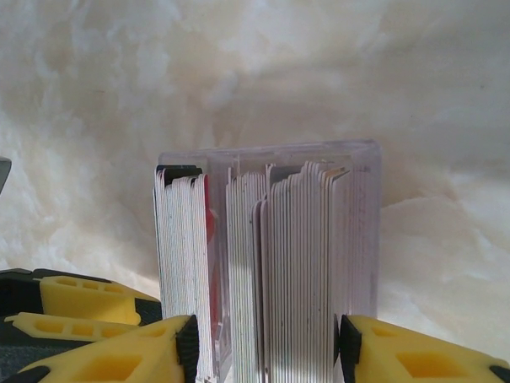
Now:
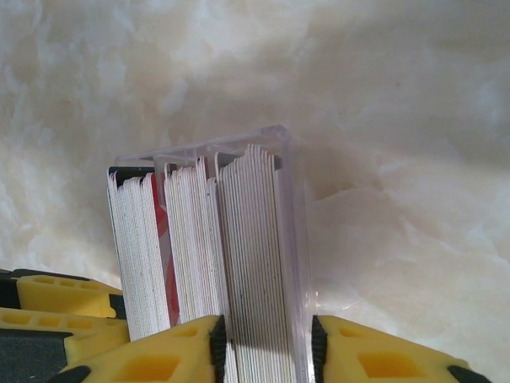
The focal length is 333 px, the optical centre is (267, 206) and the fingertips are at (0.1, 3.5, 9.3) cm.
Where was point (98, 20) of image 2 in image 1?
[141, 7]
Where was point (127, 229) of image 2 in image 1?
[172, 232]
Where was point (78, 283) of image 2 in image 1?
[102, 286]
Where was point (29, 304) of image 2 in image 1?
[51, 307]
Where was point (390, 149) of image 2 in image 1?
[468, 158]
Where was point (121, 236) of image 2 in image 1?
[165, 239]
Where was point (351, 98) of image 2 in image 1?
[425, 100]
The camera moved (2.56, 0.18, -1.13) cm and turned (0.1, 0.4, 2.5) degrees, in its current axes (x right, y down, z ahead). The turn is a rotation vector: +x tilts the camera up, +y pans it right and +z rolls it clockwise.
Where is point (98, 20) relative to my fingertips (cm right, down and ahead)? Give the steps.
Match in image 1: (141, 7)
Lens distortion: small
Without the rotation = (141, 7) rotated by (-0.1, -0.4, -2.5) degrees = (130, 13)
Shift in x = 130 - 98 = 32 px
Pixels from centre = 130 - 267 = -137 px
Depth = (focal length · move right - pixels from centre · move ahead) / shift = (333 · 2.56 - (-137) · (-1.13)) / 32 = (852.48 - 154.81) / 32 = 697.67 / 32 = 21.8 cm
Right of the camera ≈ -11.2 cm
Down from the camera ≈ -12.3 cm
Offset = (right, down, depth) - fingertips = (-11.2, -12.3, 21.8) - (0.1, 3.5, 9.3) = (-11.3, -15.8, 12.5) cm
Between the fingers? no
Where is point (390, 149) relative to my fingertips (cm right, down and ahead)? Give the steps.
Match in image 1: (468, 158)
Lens distortion: small
Without the rotation = (468, 158) rotated by (-0.1, -0.4, -2.5) degrees = (463, 150)
Shift in x = 463 - 390 = 73 px
Pixels from centre = 463 - 267 = 196 px
Depth = (focal length · move right - pixels from centre · move ahead) / shift = (333 · 2.56 - 196 · (-1.13)) / 73 = (852.48 - (-221.48)) / 73 = 1073.96 / 73 = 14.7 cm
Right of the camera = (x - centre x) · depth / focal length = (390 - 267) · 14.7 / 333 = 5.4 cm
Down from the camera = (y - centre y) · depth / focal length = (149 - 206) · 14.7 / 333 = -2.5 cm
Offset = (right, down, depth) - fingertips = (5.4, -2.5, 14.7) - (0.1, 3.5, 9.3) = (5.3, -6.0, 5.4) cm
Between the fingers? no
